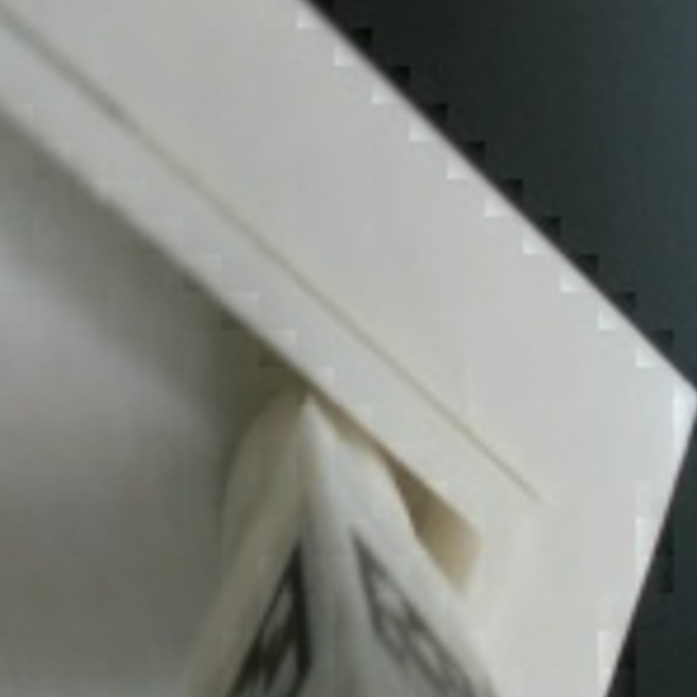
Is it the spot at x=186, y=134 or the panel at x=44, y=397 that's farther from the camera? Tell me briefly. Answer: It's the panel at x=44, y=397.
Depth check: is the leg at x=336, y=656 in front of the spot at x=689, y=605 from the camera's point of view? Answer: yes
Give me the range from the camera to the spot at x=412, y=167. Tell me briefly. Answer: Maybe 110 millimetres.
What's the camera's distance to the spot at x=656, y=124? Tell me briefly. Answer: Somewhere near 145 millimetres.
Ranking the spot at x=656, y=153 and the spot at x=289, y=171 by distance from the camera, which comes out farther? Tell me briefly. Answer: The spot at x=656, y=153 lies farther out.
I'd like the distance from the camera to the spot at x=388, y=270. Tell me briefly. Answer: The spot at x=388, y=270 sits about 111 millimetres away.
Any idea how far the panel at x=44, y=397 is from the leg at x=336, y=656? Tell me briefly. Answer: 85 millimetres or so.
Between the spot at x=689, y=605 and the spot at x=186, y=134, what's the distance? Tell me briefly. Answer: Best guess: 118 millimetres.
